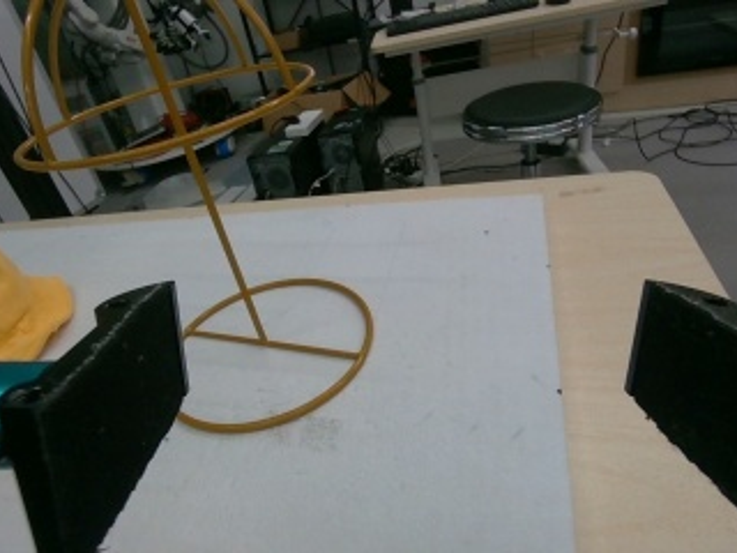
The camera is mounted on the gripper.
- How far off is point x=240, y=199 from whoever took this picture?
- 1.926 metres
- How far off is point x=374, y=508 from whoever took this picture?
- 0.245 metres
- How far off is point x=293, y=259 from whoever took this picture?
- 0.466 metres
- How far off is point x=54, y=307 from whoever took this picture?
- 0.442 metres
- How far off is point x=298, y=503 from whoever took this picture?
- 0.254 metres
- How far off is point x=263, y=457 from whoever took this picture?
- 0.282 metres
